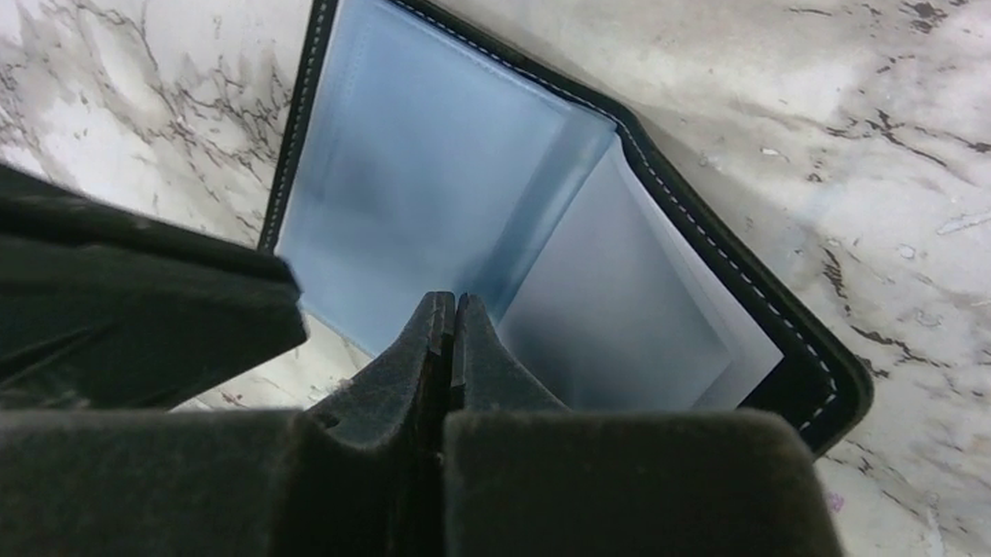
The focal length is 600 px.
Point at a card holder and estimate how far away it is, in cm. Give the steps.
Location: (473, 179)
Endpoints: (289, 116), (854, 423)
Span in the image = √((854 − 289)² + (423 − 116)²) = 643 px
Actual span ≈ 15.8 cm
Depth = focal length × actual span ÷ span in the image = 600 × 15.8 ÷ 643 = 14.7 cm
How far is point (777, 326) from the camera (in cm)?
12.5
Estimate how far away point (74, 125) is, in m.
0.254
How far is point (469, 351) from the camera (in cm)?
10.2
